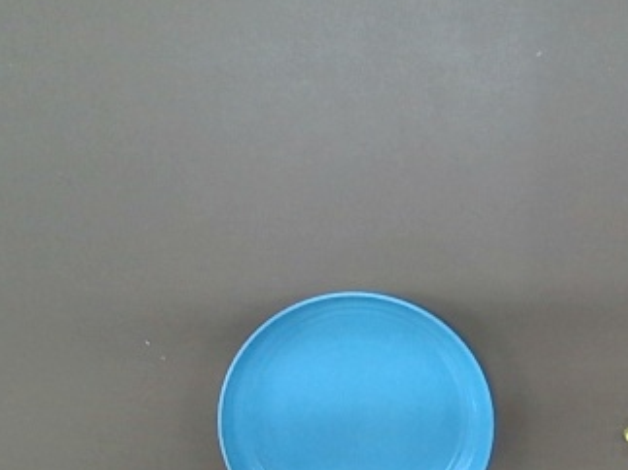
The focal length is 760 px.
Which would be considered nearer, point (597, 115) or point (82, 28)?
point (597, 115)

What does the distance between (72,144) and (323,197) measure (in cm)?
17.9

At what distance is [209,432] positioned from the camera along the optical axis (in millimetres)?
570

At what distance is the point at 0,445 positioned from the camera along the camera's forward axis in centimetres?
59.0

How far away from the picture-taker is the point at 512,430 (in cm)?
54.3

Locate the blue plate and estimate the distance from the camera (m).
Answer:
(356, 422), 0.551 m

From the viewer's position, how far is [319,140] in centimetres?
53.9

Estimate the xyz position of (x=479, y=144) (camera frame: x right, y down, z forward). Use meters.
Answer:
(0.116, -0.063, 0.526)

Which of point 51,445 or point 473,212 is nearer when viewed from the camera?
point 473,212

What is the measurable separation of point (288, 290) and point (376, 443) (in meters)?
0.132

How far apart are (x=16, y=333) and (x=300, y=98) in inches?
10.69

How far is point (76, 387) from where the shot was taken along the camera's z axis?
1.896 ft

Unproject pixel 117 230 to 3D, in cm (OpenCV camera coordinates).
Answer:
(-13.9, -0.2, 56.2)

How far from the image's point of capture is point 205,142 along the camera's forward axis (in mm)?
548

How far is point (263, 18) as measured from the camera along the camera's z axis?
0.535 metres

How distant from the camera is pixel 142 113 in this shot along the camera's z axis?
0.551 metres

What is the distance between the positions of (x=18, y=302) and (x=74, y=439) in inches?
4.39

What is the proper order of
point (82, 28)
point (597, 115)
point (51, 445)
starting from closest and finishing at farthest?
point (597, 115)
point (82, 28)
point (51, 445)
